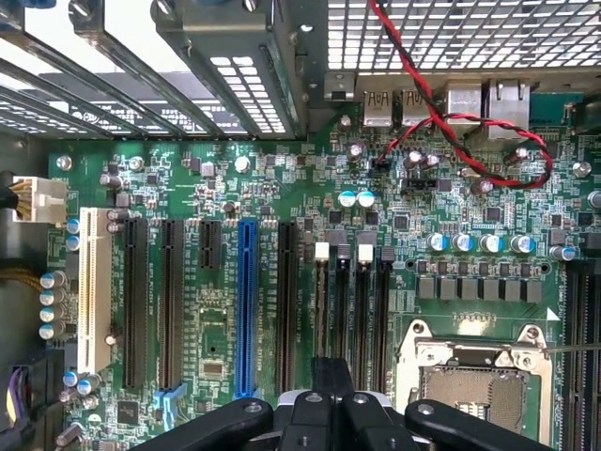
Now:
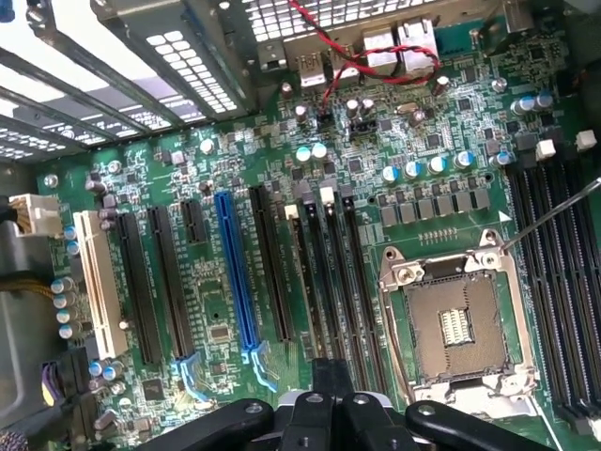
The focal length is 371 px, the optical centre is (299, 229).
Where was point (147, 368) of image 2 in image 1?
[126, 390]
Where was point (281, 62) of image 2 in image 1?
[348, 95]
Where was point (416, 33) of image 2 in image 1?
[509, 97]
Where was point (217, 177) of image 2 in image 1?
[246, 200]
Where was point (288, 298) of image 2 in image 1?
[296, 348]
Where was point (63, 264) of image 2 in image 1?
[58, 256]
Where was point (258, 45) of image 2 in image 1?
[328, 72]
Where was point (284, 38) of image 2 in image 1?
[359, 72]
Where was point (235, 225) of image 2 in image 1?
[255, 259]
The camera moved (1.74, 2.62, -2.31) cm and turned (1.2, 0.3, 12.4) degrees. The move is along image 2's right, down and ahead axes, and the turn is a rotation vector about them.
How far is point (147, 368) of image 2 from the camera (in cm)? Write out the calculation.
Same point in image 1: (126, 390)
Lens distortion: small
With the camera's turn undone = (126, 390) rotated by (-1.2, -0.3, -12.4) degrees = (162, 434)
Shift in y = 434 − 368 = 66 px
Pixels from centre = 434 − 229 = 205 px
Depth = (focal length × move down − pixels from centre × move ahead) / shift = (371 × 2.62 − 205 × (-2.31)) / 66 = (972.02 − (-473.55)) / 66 = 1445.57 / 66 = 21.9 cm
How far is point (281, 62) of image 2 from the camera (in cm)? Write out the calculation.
Same point in image 1: (348, 95)
Lens distortion: small
With the camera's turn undone = (348, 95) rotated by (-1.2, -0.3, -12.4) degrees = (317, 97)
Shift in x = 317 − 281 = 36 px
Pixels from centre = 317 − 299 = 18 px
Depth = (focal length × move right − pixels from centre × move ahead) / shift = (371 × 1.74 − 18 × (-2.31)) / 36 = (645.54 − (-41.58)) / 36 = 687.12 / 36 = 19.1 cm
